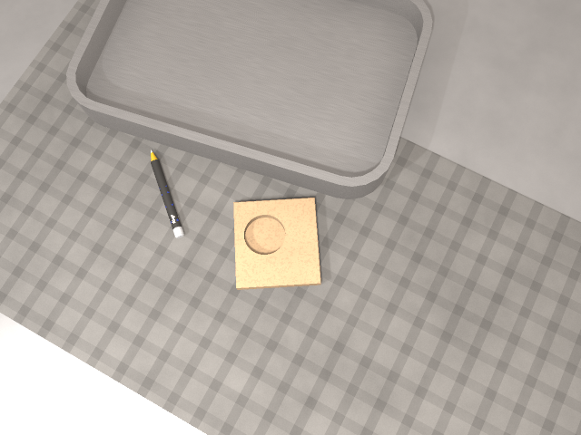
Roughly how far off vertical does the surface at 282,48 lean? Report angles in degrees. 90
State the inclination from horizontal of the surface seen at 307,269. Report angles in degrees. 0
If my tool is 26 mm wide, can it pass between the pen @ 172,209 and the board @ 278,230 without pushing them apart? yes
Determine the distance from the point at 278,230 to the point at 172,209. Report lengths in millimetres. 98
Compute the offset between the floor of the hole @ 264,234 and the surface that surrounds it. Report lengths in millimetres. 9
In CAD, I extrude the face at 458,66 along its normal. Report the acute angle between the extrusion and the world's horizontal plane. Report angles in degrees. 90
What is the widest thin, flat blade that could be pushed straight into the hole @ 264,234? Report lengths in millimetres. 37
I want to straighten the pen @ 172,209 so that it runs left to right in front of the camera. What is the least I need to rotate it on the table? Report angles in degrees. 69
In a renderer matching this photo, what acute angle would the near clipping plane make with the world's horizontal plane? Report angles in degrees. 16
